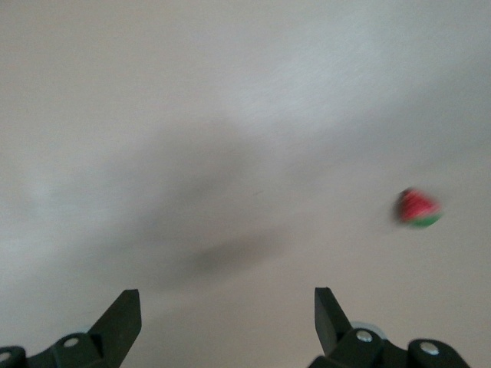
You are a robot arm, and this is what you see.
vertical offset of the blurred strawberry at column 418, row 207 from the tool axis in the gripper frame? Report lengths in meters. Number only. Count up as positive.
0.023
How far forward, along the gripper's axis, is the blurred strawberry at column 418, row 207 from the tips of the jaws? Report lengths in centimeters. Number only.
13.0
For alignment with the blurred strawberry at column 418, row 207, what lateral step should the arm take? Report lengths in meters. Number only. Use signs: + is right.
0.181
